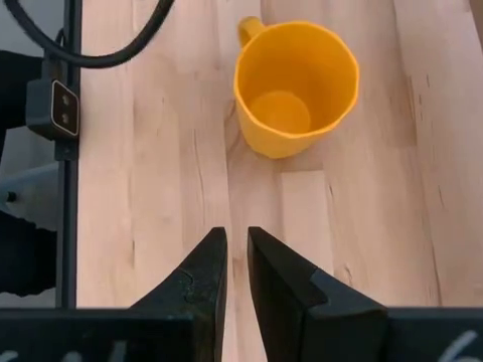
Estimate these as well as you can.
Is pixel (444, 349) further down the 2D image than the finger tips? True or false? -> True
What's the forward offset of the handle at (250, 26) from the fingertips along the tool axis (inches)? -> 8.2
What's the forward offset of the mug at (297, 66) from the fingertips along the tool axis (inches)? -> 7.3
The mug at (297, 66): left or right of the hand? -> right
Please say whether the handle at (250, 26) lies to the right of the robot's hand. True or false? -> True
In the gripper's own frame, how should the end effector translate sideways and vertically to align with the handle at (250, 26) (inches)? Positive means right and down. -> 0.9, -3.3
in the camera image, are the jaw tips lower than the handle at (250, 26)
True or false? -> True
